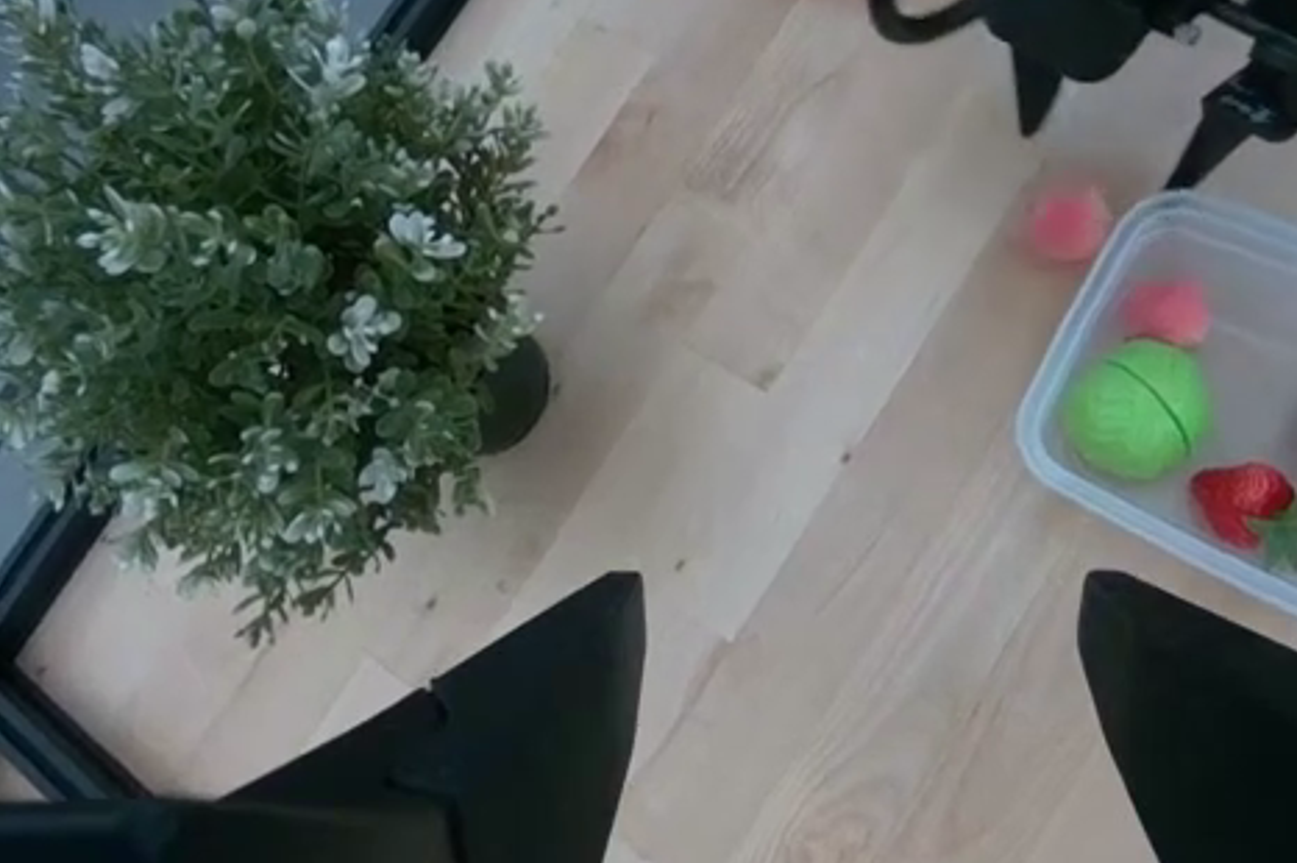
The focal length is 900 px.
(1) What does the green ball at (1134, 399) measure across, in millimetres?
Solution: I'd put it at 55 mm.
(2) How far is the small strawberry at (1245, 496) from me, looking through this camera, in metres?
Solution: That's 0.325 m.
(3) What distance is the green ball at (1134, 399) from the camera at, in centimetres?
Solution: Roughly 32.5 cm.
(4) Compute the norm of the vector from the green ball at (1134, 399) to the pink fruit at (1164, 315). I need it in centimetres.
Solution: ~4.3 cm
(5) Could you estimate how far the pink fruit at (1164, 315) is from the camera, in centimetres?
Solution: Looks like 34.5 cm.
